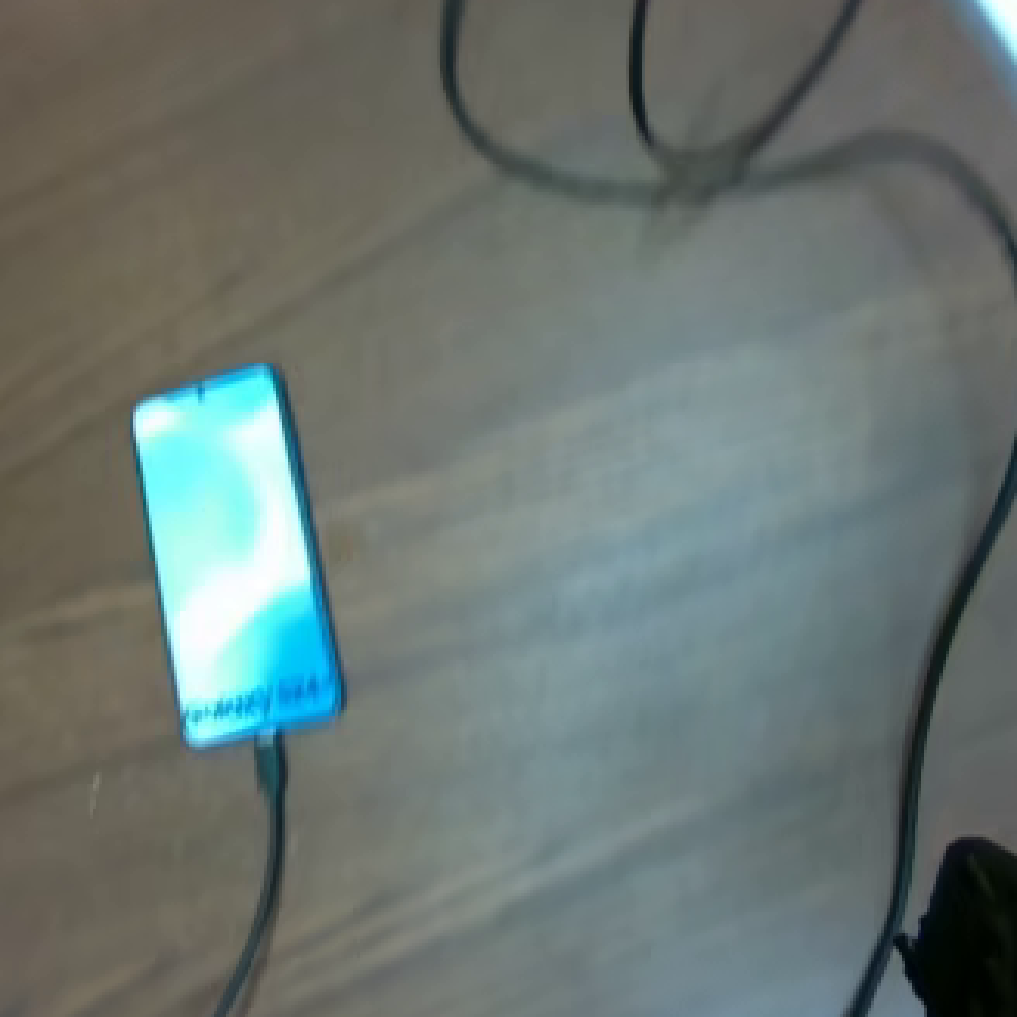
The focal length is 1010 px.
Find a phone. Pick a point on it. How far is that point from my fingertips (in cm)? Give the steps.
Where the fingertips would meet: pixel (441, 889), depth ≈ 9.5 cm
Phone: pixel (255, 674), depth ≈ 43.2 cm
Forward = object depth − fingertip depth = 43.2 − 9.5 = 33.7 cm
Right of the fingertips ≈ -8.0 cm
Down from the fingertips ≈ 3.1 cm
Total distance = √(forward² + right² + down²) = √(33.7² + (-8.0)² + 3.1²) = 34.8 cm
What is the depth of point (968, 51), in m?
0.396
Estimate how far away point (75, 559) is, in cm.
46.9
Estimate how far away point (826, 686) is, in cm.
38.0
